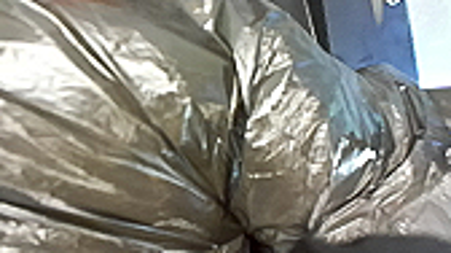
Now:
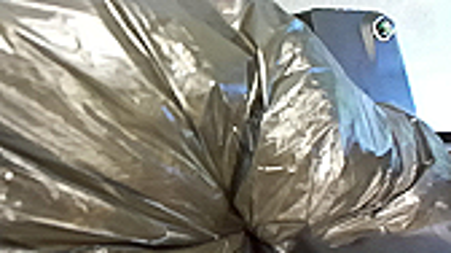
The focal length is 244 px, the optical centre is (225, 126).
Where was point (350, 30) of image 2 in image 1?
[363, 3]
